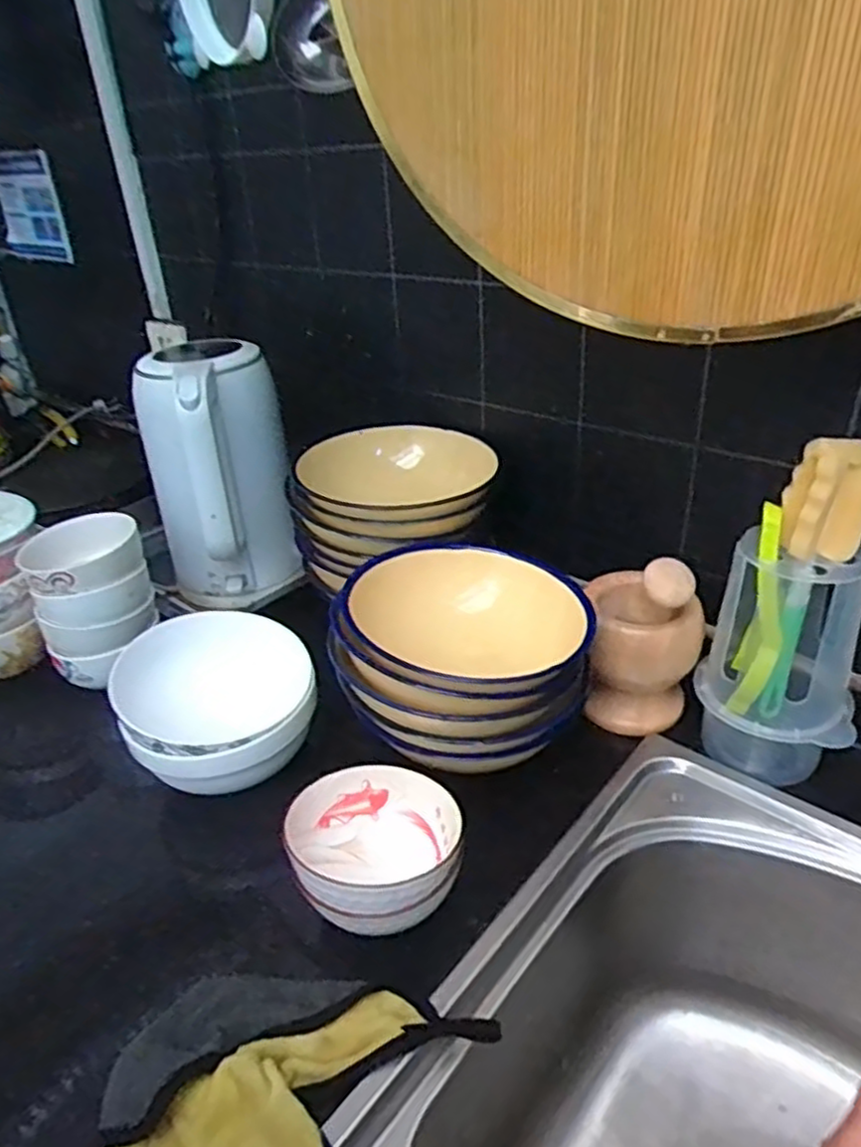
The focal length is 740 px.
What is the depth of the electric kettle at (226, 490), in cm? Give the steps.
Opposite edges: (190, 340), (256, 609)
Physical size ≈ 29.1 cm
Size in pixels = √((256 - 190)² + (609 - 340)²) = 277 px
Distance from the camera = focal length × physical size / size in pixels = 740 × 29.1 / 277 = 77.7 cm
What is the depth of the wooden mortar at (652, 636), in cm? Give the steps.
Opposite edges: (650, 561), (649, 736)
Physical size ≈ 14.6 cm
Size in pixels = √((650 - 649)² + (736 - 561)²) = 175 px
Distance from the camera = focal length × physical size / size in pixels = 740 × 14.6 / 175 = 61.7 cm
